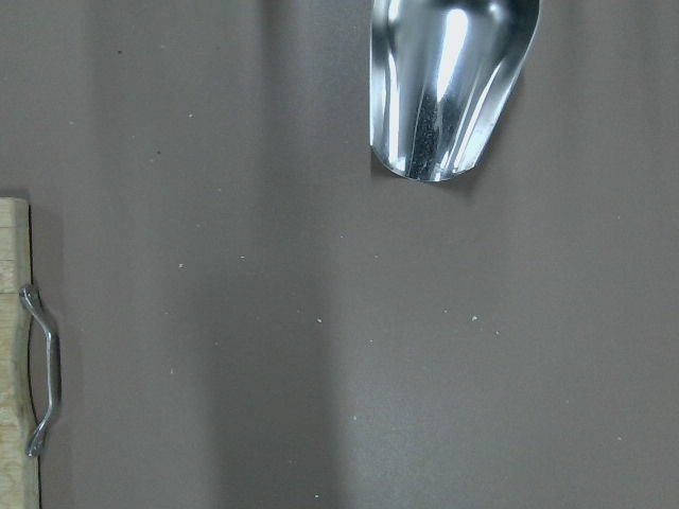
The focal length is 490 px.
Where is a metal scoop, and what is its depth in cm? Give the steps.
Position in the image: (446, 85)
Edge pixels: (369, 91), (511, 91)
Size in pixels = 511 − 369 = 142 px
Real size ≈ 8.6 cm
Distance from the camera = focal length × real size ÷ size in pixels = 490 × 8.6 ÷ 142 = 29.7 cm
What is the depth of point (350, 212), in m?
0.33
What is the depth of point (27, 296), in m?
0.34
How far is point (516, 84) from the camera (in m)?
0.32
